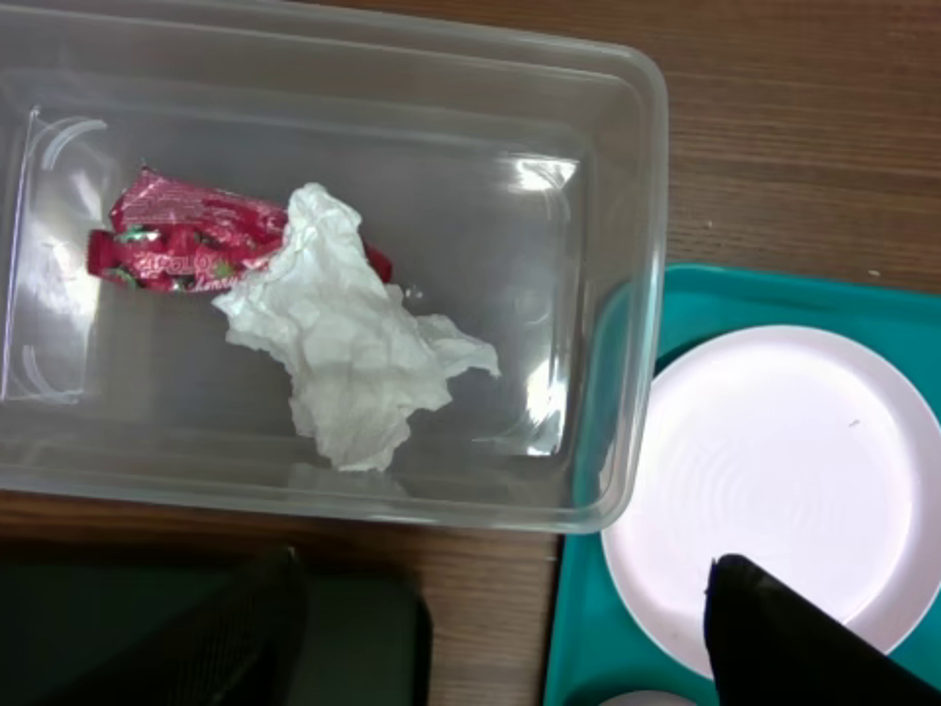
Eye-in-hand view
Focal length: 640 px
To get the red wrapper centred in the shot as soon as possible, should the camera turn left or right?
left

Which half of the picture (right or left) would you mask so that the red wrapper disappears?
left

